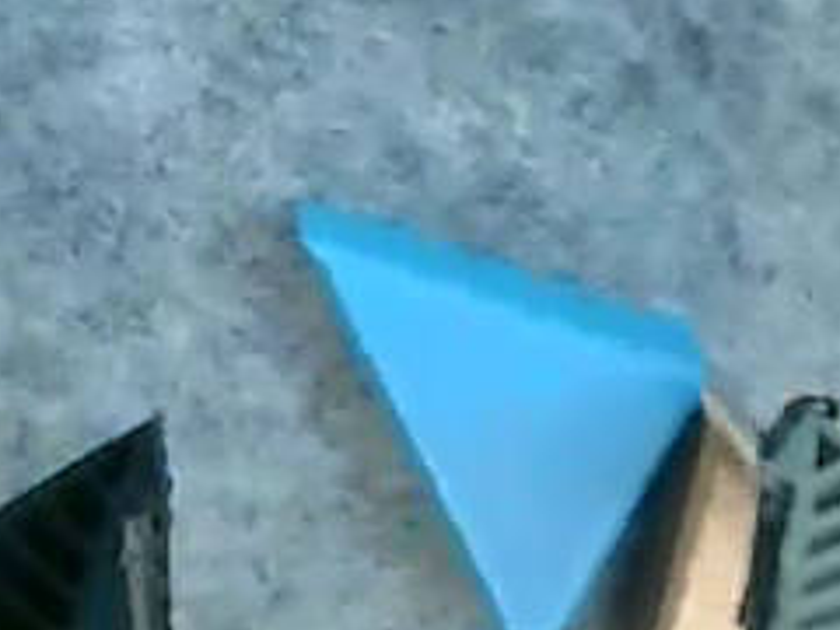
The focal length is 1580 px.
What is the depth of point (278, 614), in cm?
14.3
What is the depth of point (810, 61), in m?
0.121
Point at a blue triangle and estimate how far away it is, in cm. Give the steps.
Location: (544, 397)
Edges: (409, 446), (665, 316)
Size in the image = √((665 − 409)² + (446 − 316)²) = 287 px
Physical size ≈ 2.3 cm
Distance from the camera = focal length × physical size / size in the image = 1580 × 2.3 / 287 = 12.7 cm
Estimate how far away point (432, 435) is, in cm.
12.4
